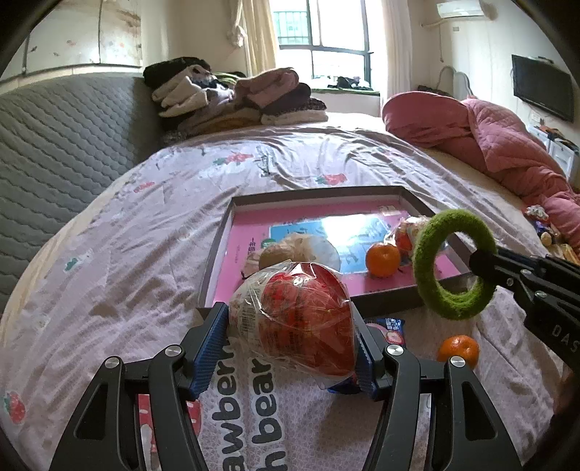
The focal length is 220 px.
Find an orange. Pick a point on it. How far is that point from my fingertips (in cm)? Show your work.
Where the fingertips would meet: at (286, 306), depth ≈ 13.1 cm
Orange: at (383, 257), depth ≈ 21.3 cm
Ahead = object depth - fingertip depth = 21.3 - 13.1 = 8.2 cm
Right of the fingertips ≈ 9.9 cm
Down from the fingertips ≈ -2.6 cm
Straight-line distance = sqrt(ahead^2 + right^2 + down^2) = sqrt(8.2^2 + 9.9^2 + (-2.6)^2) = 13.1 cm
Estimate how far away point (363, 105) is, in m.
2.375
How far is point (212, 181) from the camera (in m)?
0.472
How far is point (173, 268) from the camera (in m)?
0.264
